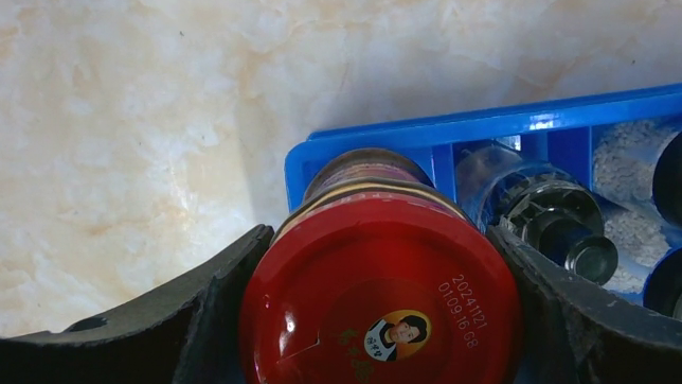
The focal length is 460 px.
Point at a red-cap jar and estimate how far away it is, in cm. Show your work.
Position in the image: (380, 324)
Edge pixels: (247, 289), (516, 289)
Apparent size = 516 − 247 = 269 px
Actual size ≈ 6.0 cm
Depth = focal length × actual size ÷ apparent size = 460 × 6.0 ÷ 269 = 10.3 cm
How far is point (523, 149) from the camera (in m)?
0.328
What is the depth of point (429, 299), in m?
0.101
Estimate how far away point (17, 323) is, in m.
0.328
